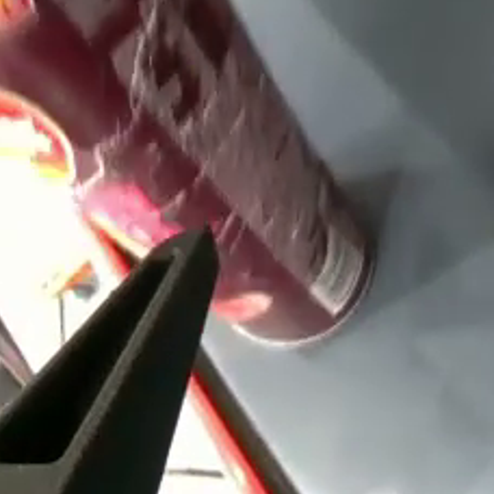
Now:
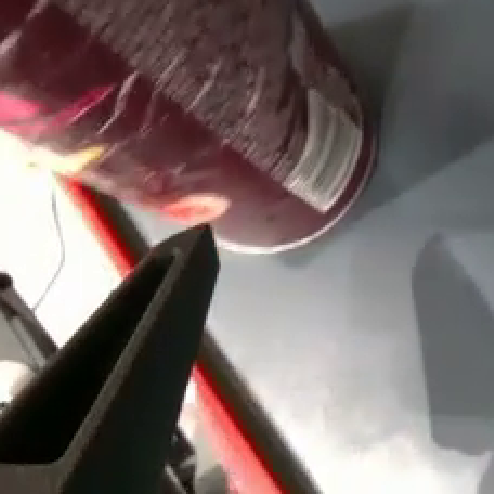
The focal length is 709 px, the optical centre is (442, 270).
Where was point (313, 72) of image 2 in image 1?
[330, 214]
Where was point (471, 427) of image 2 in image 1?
[446, 484]
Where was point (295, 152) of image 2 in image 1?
[317, 269]
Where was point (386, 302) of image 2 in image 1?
[381, 387]
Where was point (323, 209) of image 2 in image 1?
[333, 313]
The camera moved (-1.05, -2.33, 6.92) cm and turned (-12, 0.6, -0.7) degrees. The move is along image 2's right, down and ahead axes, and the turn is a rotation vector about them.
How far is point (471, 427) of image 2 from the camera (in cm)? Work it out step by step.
In image 1: (446, 484)
Lens distortion: small
Without the rotation = (446, 484) rotated by (12, -0.6, 0.7) degrees = (437, 329)
Disparity in y = 329 - 427 = -98 px
Pixels from centre = 329 - 270 = 59 px
Depth = (focal length · move down - pixels from centre · move ahead) / disparity = (709 · (-2.33) - 59 · 6.92) / (-98) = (-1651.97 - 408.28) / (-98) = -2060.25 / (-98) = 21.0 cm
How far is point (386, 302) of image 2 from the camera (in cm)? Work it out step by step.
In image 1: (381, 387)
Lens distortion: small
Without the rotation = (381, 387) rotated by (12, -0.6, 0.7) degrees = (374, 237)
Disparity in y = 237 - 302 = -65 px
Pixels from centre = 237 - 270 = -33 px
Depth = (focal length · move down - pixels from centre · move ahead) / disparity = (709 · (-2.33) - (-33) · 6.92) / (-65) = (-1651.97 - (-228.36)) / (-65) = -1423.61 / (-65) = 21.9 cm
